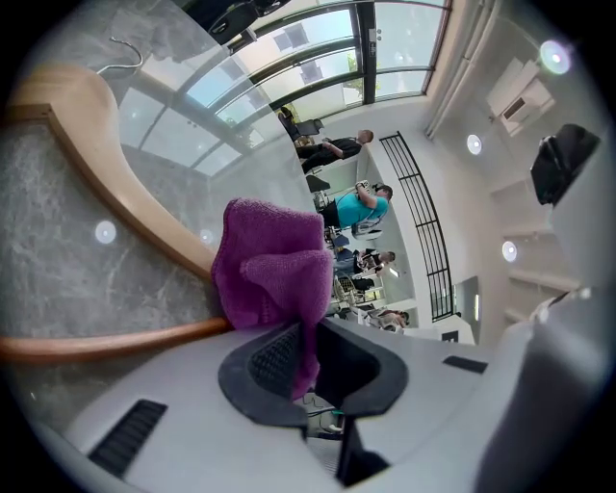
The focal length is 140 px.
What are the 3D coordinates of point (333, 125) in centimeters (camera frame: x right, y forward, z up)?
(73.1, 323.9, 329.5)

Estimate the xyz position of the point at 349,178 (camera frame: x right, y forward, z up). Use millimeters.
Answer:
(1846, 5735, 2926)

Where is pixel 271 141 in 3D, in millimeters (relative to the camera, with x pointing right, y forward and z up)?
(-100, 361, 307)

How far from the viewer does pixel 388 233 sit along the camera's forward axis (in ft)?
15.611

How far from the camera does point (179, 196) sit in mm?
92

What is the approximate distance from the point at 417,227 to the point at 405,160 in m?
2.209

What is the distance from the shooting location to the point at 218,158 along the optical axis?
0.476ft

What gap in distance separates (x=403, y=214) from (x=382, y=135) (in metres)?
2.735

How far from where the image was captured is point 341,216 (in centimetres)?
172.7

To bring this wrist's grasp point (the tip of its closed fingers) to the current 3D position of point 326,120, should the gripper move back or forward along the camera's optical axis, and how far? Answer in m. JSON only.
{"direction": "forward", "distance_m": 3.037}

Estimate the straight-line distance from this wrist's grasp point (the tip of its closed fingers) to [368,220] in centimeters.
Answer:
176.6

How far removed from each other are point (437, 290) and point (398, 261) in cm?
161.2

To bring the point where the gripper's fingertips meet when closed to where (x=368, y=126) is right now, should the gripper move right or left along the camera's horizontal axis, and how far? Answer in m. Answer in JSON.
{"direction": "right", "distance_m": 1.815}

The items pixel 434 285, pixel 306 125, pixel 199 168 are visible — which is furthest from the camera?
pixel 434 285

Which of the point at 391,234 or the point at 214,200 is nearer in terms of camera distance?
the point at 214,200

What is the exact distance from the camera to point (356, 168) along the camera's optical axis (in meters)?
5.477

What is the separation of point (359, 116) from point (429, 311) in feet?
20.486

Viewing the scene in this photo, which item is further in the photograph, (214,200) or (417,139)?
(417,139)

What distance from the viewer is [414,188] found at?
3736 mm

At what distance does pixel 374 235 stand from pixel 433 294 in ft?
13.101

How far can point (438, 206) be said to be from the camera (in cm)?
352.5

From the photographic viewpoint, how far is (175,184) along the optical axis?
0.291ft

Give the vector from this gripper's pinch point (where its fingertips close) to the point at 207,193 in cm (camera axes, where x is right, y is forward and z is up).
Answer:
(-10.5, 1.2, 10.7)

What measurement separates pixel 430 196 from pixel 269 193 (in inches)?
209.52

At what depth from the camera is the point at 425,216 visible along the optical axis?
3.692 metres

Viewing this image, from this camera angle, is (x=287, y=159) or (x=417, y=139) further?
(x=417, y=139)

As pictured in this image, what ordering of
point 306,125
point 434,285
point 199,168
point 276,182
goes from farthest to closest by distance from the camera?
point 434,285
point 306,125
point 276,182
point 199,168
